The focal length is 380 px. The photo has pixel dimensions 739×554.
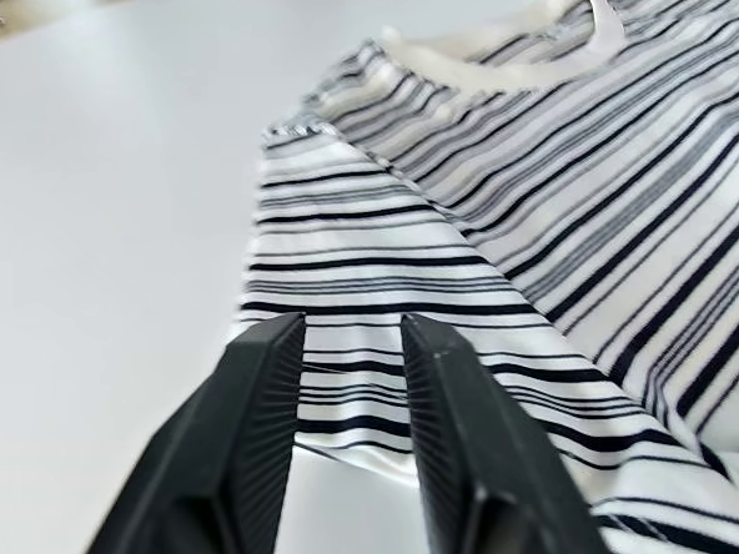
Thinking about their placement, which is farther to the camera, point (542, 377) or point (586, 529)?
point (542, 377)

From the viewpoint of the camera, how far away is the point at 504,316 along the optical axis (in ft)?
0.454

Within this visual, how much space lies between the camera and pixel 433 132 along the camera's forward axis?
20.5 centimetres

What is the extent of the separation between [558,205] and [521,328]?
70 mm

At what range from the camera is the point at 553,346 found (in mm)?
131

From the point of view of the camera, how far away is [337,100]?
21.4 cm

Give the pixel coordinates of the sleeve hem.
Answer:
(337,403)

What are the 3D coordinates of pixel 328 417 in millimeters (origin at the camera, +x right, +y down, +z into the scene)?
(-13, 44, 114)

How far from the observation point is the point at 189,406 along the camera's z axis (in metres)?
0.060

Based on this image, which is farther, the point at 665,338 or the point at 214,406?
the point at 665,338

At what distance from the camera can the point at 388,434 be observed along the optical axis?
10.9cm

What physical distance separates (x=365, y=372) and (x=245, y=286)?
0.199 feet

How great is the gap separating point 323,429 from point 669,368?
118 mm

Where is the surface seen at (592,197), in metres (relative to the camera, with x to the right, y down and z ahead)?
(0.100, -0.035, 0.175)

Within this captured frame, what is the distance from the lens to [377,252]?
0.507 feet

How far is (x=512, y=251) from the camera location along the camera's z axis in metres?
0.159

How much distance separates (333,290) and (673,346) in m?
0.123

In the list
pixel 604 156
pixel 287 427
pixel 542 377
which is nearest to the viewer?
pixel 287 427
